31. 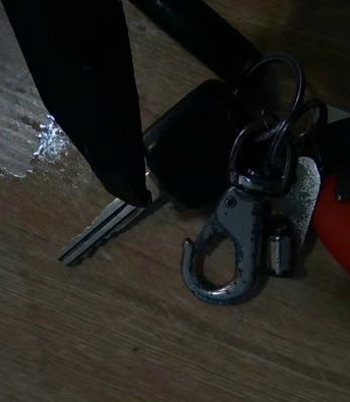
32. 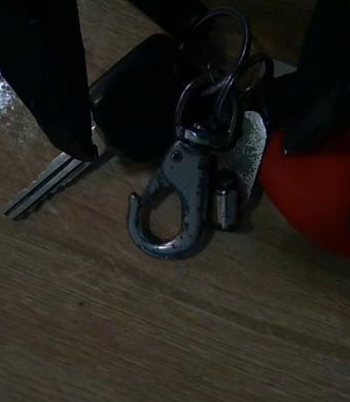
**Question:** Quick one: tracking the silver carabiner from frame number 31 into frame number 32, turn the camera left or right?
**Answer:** left

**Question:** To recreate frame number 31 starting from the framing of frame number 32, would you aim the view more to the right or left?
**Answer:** left

